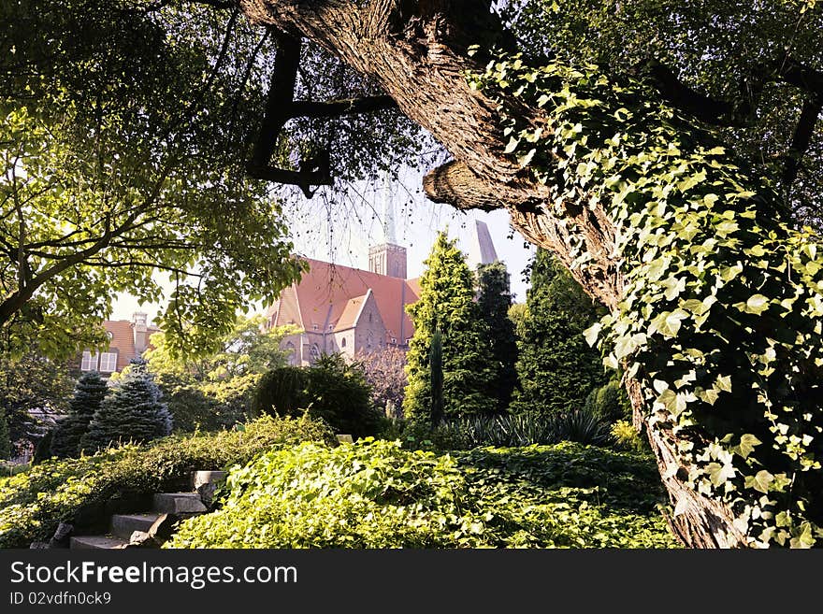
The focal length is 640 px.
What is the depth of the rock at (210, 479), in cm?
549.2
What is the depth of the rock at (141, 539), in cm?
423.0
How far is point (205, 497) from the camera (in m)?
5.254
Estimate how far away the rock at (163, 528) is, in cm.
439.1
